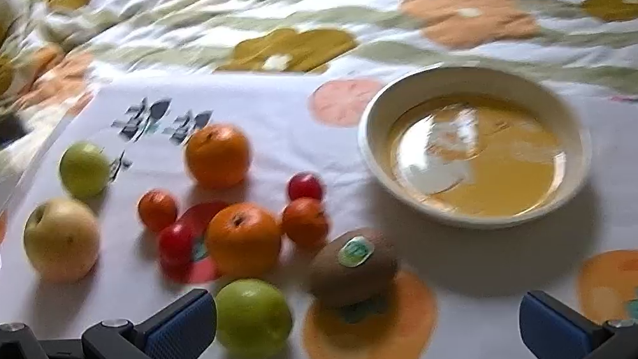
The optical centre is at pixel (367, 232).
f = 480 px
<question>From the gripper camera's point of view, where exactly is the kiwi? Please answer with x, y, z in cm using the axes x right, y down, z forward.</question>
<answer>(-0.5, 5.5, 31.4)</answer>
